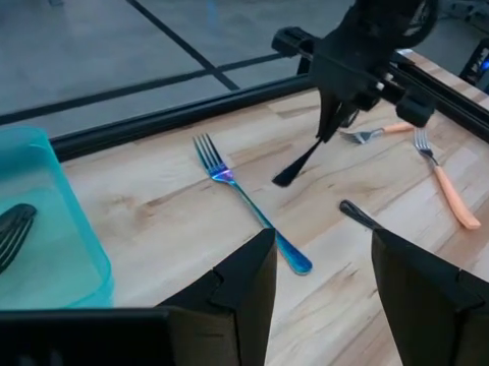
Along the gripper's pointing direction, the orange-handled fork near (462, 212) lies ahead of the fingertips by 28.6 cm.
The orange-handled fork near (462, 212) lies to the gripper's right.
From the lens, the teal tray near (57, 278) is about 27.1 cm away.
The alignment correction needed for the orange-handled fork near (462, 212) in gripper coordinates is 20.2 cm to the right and 12.0 cm down.
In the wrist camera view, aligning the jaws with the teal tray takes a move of 20.8 cm to the left and 10.9 cm down.
